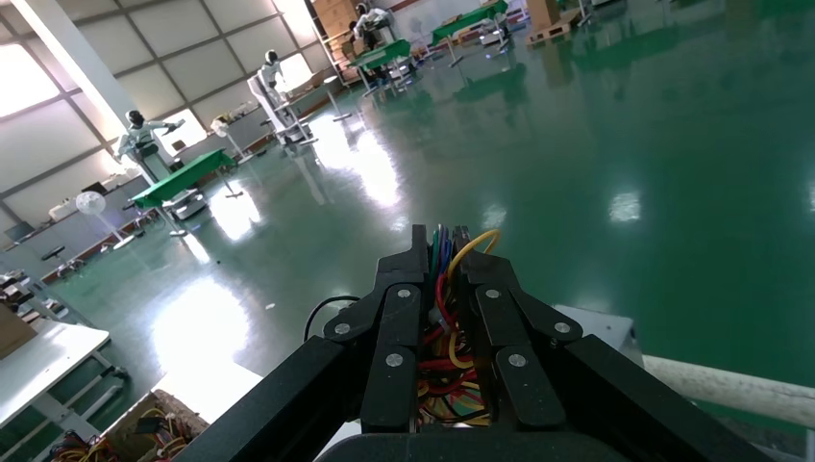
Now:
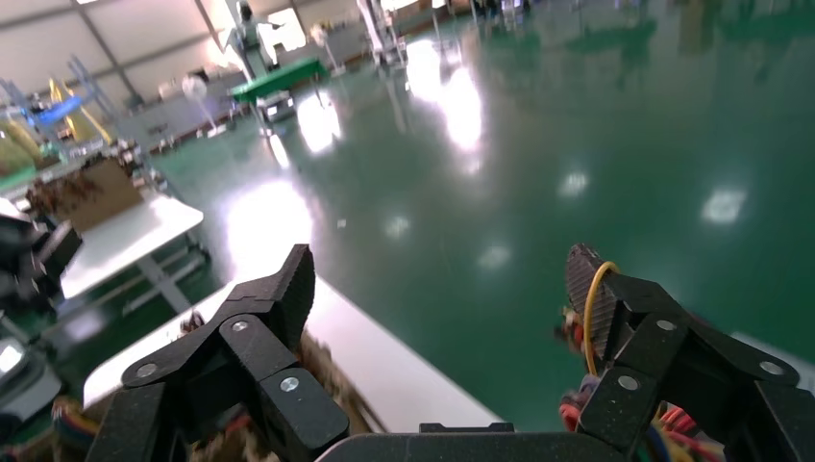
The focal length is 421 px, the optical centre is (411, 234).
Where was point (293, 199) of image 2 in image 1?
[220, 294]
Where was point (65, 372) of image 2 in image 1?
out of view
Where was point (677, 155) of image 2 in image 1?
[568, 173]
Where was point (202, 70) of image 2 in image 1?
[97, 183]
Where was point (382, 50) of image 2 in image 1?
[286, 130]
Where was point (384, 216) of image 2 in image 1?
[318, 288]
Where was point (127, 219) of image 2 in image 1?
[16, 359]
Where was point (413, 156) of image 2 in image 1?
[333, 224]
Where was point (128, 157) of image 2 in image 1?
[11, 290]
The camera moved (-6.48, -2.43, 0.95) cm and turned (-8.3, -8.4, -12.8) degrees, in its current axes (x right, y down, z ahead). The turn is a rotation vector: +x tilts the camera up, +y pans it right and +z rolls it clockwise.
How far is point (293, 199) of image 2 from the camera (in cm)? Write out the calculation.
Match in image 1: (220, 294)
Lens distortion: small
Without the rotation = (220, 294) rotated by (8.3, 8.4, 12.8) degrees = (289, 197)
Disparity in x = 289 - 293 = -4 px, too small to triangulate
Depth by eye ≈ 348.7 cm
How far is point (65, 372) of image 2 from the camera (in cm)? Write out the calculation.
Match in image 1: out of view, so can't triangulate
Depth by eye ≈ 240.7 cm
